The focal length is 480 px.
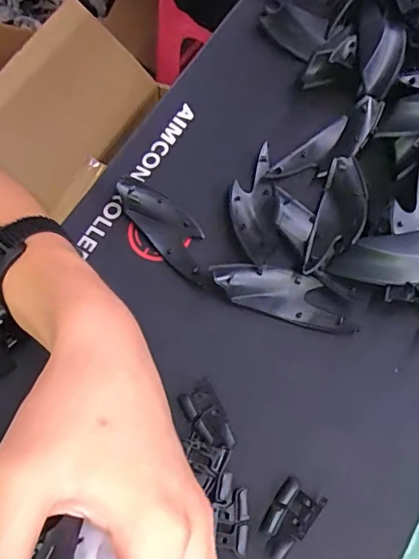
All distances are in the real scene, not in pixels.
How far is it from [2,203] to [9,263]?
92mm

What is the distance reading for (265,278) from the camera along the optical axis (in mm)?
328

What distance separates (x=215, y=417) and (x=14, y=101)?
31.46 inches

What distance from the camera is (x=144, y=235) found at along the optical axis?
35.0 centimetres

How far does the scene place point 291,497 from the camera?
272 millimetres

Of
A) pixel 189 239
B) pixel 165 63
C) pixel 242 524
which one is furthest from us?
pixel 165 63

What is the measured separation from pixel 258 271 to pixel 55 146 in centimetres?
69.9

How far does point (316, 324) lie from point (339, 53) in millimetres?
212

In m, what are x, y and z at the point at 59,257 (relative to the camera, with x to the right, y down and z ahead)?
(-0.081, -0.012, 0.255)

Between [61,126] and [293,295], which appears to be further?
[61,126]

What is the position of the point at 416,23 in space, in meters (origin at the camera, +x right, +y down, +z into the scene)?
(0.162, -0.200, 0.393)

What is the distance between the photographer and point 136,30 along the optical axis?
54.08 inches

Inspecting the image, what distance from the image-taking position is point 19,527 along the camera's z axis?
0.150m

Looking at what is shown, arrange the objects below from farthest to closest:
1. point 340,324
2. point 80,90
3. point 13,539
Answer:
point 80,90, point 340,324, point 13,539

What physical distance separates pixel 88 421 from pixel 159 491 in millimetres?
37

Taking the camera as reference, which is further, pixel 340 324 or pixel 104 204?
pixel 104 204

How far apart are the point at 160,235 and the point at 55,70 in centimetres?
62.8

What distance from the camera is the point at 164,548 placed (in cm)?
16.0

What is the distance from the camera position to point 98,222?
361 millimetres

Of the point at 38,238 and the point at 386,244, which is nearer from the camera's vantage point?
the point at 38,238

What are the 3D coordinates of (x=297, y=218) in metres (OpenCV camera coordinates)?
(0.063, -0.044, 0.351)

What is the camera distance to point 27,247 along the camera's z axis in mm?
270

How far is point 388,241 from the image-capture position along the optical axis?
0.318 m
